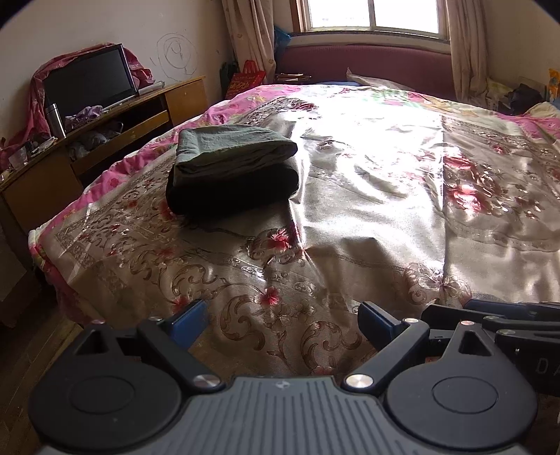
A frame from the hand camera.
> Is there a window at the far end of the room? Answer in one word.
Yes
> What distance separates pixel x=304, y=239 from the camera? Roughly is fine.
13 inches
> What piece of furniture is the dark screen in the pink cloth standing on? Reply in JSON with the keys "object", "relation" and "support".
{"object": "dark screen", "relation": "on", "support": "wooden cabinet"}
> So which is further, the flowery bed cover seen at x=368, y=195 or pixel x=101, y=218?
pixel x=101, y=218
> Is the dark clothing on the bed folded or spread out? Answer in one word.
Folded
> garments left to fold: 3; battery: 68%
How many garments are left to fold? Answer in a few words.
3 garments
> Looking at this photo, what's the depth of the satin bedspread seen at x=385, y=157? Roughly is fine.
20 inches
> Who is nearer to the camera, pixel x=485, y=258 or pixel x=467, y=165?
pixel x=485, y=258
